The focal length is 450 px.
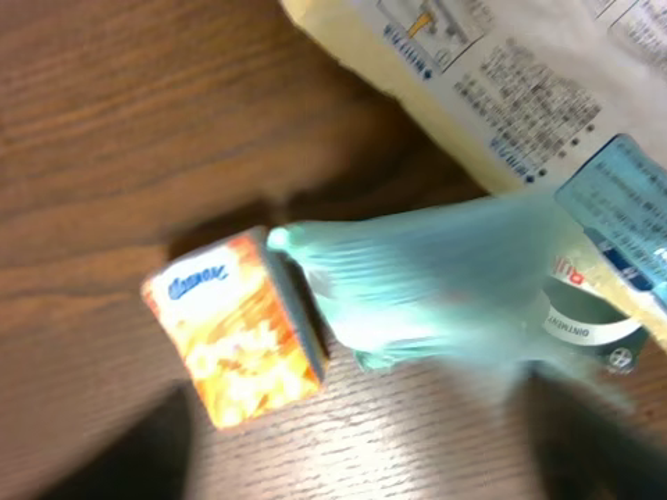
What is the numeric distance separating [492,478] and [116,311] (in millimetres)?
200

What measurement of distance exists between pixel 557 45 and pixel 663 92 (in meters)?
0.04

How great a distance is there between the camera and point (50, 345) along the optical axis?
0.22 m

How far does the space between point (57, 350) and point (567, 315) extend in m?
0.23

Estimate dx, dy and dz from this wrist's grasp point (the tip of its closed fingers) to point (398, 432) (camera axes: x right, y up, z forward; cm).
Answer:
(2.9, -5.4, 12.3)

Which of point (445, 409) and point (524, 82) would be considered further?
point (445, 409)

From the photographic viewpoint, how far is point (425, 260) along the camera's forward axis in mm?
150

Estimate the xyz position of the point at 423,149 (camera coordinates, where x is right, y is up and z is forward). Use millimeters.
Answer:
(39, 44, 197)

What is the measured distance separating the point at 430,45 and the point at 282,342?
0.12 metres

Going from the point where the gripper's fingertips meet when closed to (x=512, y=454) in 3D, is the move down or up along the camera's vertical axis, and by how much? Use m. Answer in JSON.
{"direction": "down", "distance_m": 0.065}

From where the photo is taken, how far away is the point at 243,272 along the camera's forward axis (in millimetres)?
175

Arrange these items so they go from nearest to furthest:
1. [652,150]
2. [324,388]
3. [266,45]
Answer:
1. [652,150]
2. [266,45]
3. [324,388]

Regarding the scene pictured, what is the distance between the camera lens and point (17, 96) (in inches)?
8.10

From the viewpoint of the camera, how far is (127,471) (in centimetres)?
6.7

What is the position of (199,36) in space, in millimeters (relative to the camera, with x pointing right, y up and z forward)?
(-58, 93, 197)

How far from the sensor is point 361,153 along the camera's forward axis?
0.20m

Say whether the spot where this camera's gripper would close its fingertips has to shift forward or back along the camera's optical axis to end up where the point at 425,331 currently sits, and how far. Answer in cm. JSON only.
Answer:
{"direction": "forward", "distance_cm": 6.9}

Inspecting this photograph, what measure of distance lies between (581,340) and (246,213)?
0.15 meters

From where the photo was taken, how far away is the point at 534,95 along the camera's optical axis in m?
0.14

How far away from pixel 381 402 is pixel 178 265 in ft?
0.37

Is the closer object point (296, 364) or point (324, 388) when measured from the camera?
point (296, 364)

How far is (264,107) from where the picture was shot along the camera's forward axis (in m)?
0.20

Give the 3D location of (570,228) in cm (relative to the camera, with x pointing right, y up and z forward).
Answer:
(7.4, 0.7, 13.8)

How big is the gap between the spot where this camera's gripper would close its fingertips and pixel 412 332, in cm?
7.5

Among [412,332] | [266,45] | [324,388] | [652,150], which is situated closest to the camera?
[652,150]

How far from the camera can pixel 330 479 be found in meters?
0.22

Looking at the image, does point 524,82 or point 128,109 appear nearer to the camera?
point 524,82
